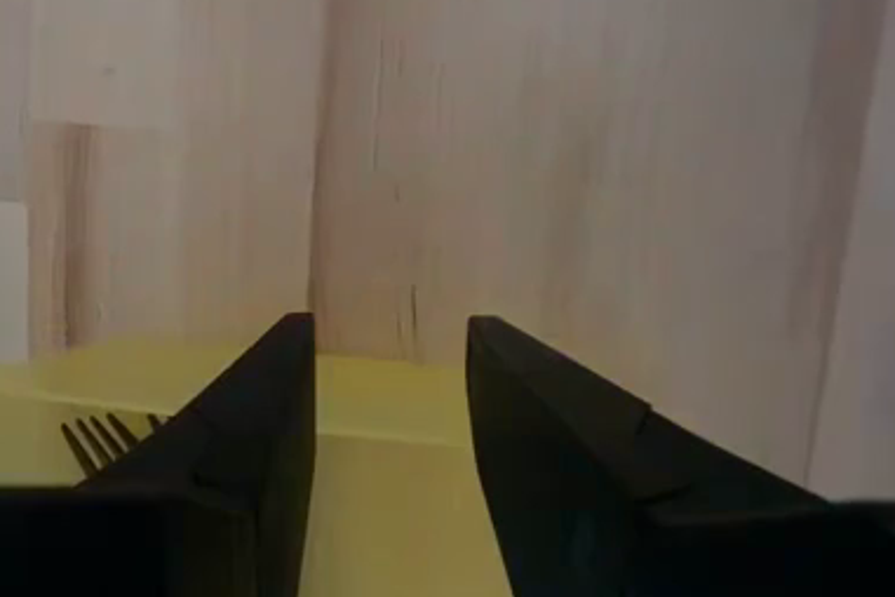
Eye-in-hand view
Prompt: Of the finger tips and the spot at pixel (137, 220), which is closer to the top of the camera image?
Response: The spot at pixel (137, 220)

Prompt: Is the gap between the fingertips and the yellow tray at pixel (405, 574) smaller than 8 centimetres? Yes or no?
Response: No

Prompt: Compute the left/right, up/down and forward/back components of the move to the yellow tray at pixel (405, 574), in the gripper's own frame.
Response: Right 1.0 centimetres, down 12.2 centimetres and forward 8.3 centimetres

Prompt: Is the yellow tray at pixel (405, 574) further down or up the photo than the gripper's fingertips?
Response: Down

